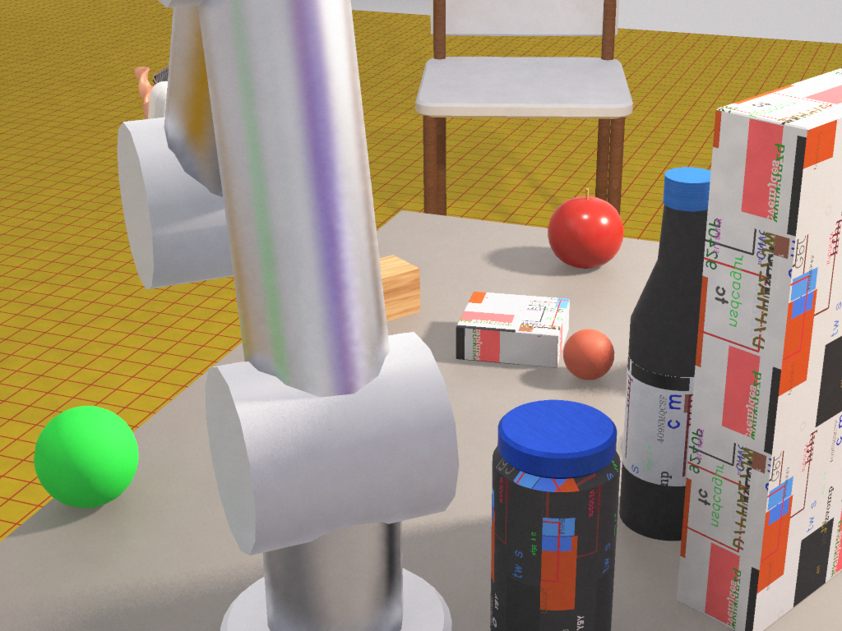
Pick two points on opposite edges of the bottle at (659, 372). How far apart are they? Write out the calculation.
True span: about 23.5 cm
Edges: (647, 536), (676, 168)
Apparent span = sqrt((676 - 647)^2 + (536 - 168)^2) = 369 px
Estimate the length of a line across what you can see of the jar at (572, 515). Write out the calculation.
True span: about 6.5 cm
Edges: (492, 515), (617, 516)
Apparent span = sqrt((617 - 492)^2 + (516 - 515)^2) = 125 px
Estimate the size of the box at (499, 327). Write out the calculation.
True span: about 8.8 cm
Edges: (458, 324), (566, 333)
Apparent span = sqrt((566 - 458)^2 + (333 - 324)^2) = 108 px
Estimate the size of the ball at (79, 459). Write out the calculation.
True span: about 6.5 cm
Edges: (39, 480), (132, 433)
Apparent span = sqrt((132 - 39)^2 + (480 - 433)^2) = 104 px
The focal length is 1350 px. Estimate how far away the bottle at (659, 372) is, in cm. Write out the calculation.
Distance from the camera = focal length * true span / apparent span = 1350 * 23.5 / 369 = 86.0 cm
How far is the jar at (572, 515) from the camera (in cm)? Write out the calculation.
Distance from the camera = focal length * true span / apparent span = 1350 * 6.5 / 125 = 70.2 cm
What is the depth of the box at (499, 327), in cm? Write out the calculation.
Distance from the camera = focal length * true span / apparent span = 1350 * 8.8 / 108 = 110.0 cm
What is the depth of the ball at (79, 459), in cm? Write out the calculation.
Distance from the camera = focal length * true span / apparent span = 1350 * 6.5 / 104 = 84.4 cm
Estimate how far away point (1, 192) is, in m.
3.666
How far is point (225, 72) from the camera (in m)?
0.617
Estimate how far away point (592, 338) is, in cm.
103.4
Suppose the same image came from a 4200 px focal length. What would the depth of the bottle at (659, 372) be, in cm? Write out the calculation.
Distance from the camera = focal length * true span / apparent span = 4200 * 23.5 / 369 = 267.5 cm
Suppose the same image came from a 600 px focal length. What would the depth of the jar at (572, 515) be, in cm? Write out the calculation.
Distance from the camera = focal length * true span / apparent span = 600 * 6.5 / 125 = 31.2 cm
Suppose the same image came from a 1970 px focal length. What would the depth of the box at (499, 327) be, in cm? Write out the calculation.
Distance from the camera = focal length * true span / apparent span = 1970 * 8.8 / 108 = 160.5 cm
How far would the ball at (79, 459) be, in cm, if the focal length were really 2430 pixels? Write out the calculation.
Distance from the camera = focal length * true span / apparent span = 2430 * 6.5 / 104 = 151.9 cm
